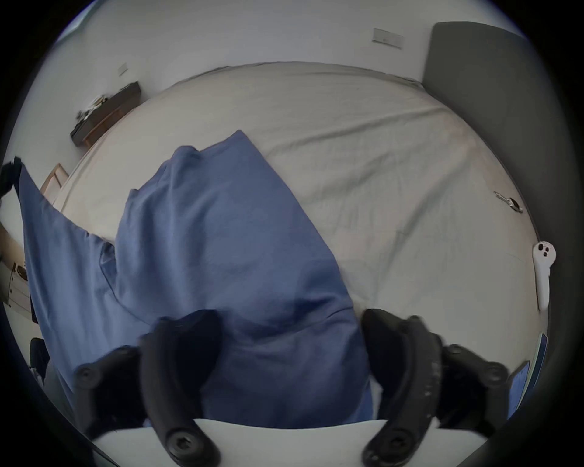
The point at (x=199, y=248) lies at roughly 119 millimeters from the camera.
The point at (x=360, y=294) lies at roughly 98 millimeters from the camera.
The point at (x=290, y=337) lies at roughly 72 millimeters from the camera.
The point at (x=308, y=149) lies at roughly 168 millimeters from the camera.
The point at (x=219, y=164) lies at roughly 163 millimeters from the camera.
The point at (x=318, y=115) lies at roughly 215 millimeters from the camera.
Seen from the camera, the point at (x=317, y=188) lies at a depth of 140 millimeters.
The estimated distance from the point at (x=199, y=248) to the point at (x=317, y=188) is 106 millimeters.
